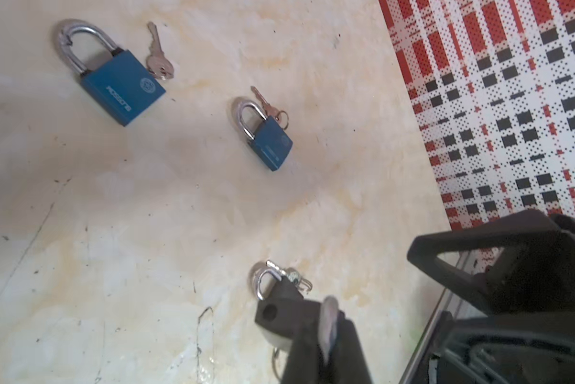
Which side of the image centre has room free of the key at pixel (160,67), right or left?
right

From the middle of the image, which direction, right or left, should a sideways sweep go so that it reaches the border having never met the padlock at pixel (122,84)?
right

